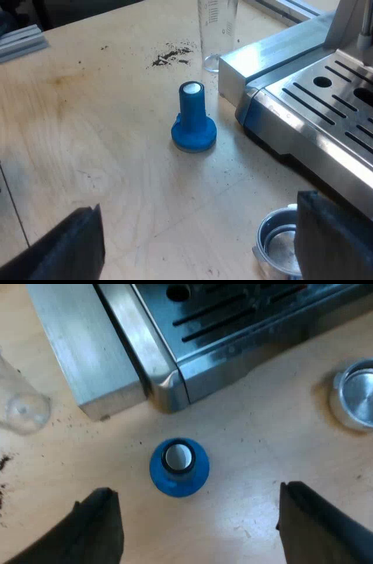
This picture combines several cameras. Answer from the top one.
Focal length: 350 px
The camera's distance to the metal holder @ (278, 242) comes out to 11.7 inches.
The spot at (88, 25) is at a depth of 23.0 inches.
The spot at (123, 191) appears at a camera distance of 14.0 inches.
